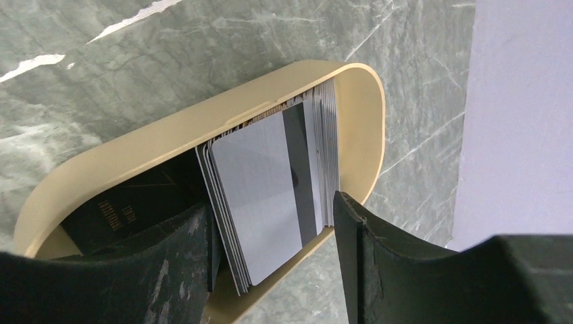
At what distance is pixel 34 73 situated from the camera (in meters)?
0.101

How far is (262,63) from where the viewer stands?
0.541ft

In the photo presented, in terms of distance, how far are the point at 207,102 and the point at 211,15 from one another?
0.041 meters

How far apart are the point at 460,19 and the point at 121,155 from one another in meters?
0.366

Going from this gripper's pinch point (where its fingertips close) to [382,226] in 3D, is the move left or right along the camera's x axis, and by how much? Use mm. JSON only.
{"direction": "right", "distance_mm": 35}

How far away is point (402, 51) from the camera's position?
26.1 cm

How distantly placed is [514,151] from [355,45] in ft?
1.152

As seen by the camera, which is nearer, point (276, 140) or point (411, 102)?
point (276, 140)

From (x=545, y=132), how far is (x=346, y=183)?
33.4cm

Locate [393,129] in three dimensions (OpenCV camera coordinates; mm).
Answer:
(102, -31, 295)

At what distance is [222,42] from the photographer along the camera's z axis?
145 mm

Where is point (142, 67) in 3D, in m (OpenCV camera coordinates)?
(-0.064, -0.039, 0.124)

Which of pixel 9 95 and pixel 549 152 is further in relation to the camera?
pixel 549 152

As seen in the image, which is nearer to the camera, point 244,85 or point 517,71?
point 244,85

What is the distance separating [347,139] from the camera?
0.212 metres

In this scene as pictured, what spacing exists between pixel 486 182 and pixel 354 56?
405mm

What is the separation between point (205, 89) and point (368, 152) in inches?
4.65

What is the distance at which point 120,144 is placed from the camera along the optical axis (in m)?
0.114

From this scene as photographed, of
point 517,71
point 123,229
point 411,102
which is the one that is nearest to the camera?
point 123,229

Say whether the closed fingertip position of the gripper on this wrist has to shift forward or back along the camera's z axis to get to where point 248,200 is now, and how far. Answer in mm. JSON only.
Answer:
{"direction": "back", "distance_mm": 19}

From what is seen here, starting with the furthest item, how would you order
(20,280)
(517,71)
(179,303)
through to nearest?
(517,71) → (179,303) → (20,280)

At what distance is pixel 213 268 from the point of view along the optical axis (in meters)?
0.118

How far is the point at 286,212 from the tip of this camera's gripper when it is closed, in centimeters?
0.9

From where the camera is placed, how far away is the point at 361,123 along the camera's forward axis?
199 millimetres

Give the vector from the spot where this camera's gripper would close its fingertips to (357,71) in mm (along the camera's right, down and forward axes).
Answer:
(43, -69, 16)

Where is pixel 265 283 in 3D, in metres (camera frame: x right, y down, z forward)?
(-0.014, 0.067, 0.158)

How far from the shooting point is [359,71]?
164 mm
